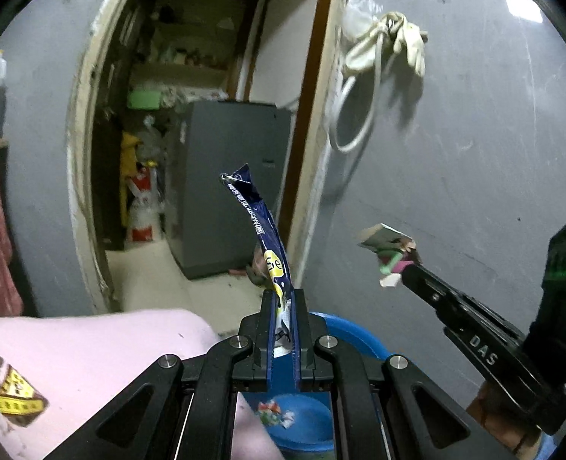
Question: How far back from the spot at (406, 311) is the grey fridge at (219, 218) along the optical axis? Tell me briefly.
Answer: Just about 16.5 inches.

Question: Estimate depth: the blue plastic bin. Tell me briefly.
Answer: About 15.7 inches.

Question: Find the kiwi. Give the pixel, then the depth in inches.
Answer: I can't find the kiwi in this picture.

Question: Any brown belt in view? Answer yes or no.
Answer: No.

Question: Find the dark blue snack wrapper and give the pixel.
Answer: (259, 224)

Question: Any grey wall in view? Answer yes or no.
Answer: Yes.

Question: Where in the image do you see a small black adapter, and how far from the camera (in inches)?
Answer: I don't see a small black adapter.

